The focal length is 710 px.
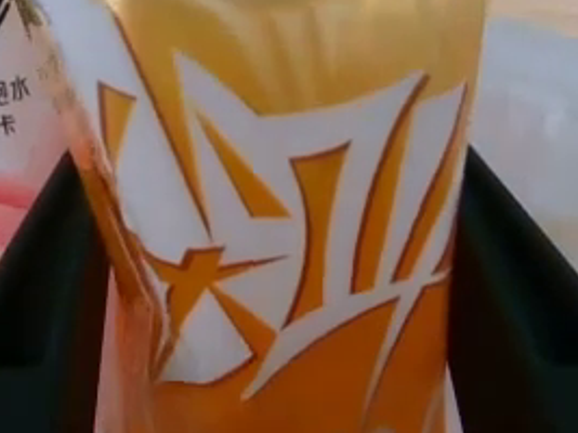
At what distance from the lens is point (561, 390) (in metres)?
0.079

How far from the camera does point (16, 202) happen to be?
0.484 ft

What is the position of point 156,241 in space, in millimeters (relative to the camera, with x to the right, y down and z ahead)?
(-16, 3, 85)

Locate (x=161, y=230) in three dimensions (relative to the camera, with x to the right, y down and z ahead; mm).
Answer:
(-15, 2, 85)

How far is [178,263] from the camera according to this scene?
3.40 inches

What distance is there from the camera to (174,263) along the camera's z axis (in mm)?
87

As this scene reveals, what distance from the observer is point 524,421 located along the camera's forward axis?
0.081 metres

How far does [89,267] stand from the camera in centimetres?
9.6

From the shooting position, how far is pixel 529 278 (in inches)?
3.73

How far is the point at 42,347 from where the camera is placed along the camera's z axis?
0.270 feet

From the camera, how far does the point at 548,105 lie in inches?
5.87
